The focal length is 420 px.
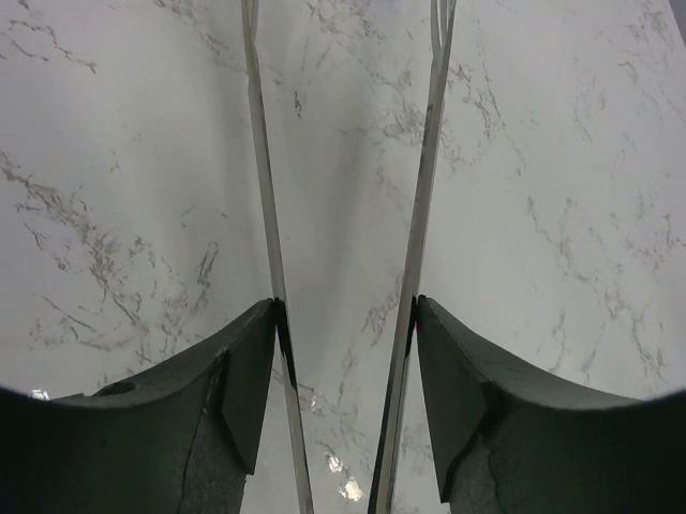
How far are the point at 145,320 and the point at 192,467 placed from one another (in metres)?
0.114

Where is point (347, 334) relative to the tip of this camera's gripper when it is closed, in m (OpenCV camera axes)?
(0.001, 0.018, 0.051)

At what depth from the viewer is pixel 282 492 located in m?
0.184

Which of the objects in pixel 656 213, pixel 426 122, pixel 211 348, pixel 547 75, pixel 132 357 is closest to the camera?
pixel 211 348

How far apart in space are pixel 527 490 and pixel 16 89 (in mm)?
207

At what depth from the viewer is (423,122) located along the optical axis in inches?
8.85

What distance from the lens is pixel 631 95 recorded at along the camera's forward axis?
289 millimetres

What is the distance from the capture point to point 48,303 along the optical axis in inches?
6.20

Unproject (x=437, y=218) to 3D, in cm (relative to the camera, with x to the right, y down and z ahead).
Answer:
(4.7, -2.1, 22.3)

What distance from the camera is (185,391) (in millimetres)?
72

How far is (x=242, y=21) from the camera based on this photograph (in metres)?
0.193

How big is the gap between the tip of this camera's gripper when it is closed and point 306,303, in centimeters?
4.8

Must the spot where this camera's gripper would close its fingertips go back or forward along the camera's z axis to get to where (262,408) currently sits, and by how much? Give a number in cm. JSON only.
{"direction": "back", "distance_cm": 2.5}

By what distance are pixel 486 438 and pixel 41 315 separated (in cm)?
16.3

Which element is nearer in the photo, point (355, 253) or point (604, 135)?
point (355, 253)

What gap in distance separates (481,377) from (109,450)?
6.3 centimetres

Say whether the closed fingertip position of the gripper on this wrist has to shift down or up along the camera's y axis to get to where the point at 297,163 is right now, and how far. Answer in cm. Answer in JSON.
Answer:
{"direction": "up", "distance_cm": 6.3}

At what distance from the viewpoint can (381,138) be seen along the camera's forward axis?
0.704ft

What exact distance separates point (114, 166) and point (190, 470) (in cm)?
14.1

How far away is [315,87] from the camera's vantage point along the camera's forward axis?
0.204 m

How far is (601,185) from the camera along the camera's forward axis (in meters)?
0.271

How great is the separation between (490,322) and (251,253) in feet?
0.441

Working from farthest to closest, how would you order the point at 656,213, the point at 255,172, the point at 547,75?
the point at 656,213
the point at 547,75
the point at 255,172

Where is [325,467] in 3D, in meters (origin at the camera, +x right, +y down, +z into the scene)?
(-0.011, 0.096, 0.191)

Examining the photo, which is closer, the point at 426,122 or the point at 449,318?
the point at 449,318

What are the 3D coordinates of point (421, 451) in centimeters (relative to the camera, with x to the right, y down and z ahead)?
(3.6, 9.7, 21.0)
